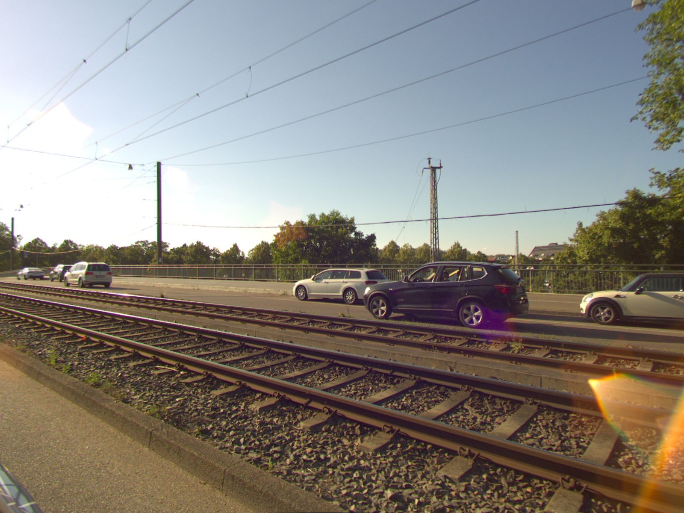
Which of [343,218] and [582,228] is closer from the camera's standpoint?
[582,228]

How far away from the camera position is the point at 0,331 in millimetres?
8645

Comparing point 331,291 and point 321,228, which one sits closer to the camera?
point 331,291

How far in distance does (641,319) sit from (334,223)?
998 inches

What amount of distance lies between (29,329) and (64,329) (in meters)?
1.34

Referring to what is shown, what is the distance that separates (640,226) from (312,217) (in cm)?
2398

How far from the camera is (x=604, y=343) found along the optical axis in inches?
338

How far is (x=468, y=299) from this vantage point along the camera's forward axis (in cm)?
1073

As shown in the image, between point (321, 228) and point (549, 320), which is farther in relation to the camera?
point (321, 228)

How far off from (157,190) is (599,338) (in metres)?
41.5

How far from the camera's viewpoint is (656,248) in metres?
17.8

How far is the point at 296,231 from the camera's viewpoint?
33.4 meters

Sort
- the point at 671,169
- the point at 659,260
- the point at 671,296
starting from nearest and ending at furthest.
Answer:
1. the point at 671,296
2. the point at 659,260
3. the point at 671,169

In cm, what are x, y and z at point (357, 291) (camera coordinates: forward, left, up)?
(1706, -59, -136)

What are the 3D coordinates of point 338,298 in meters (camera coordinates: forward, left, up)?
(17.68, 0.15, -1.68)

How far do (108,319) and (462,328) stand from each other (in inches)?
334

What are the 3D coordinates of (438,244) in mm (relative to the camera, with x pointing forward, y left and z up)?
(40425, -9051, 1142)

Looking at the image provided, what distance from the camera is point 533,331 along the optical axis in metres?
10.2

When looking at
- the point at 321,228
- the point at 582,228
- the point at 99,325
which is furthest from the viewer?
the point at 321,228

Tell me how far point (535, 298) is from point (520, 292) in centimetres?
36

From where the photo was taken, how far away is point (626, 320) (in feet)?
38.3

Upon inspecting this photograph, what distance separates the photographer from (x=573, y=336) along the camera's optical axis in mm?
9494

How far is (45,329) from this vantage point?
8829mm
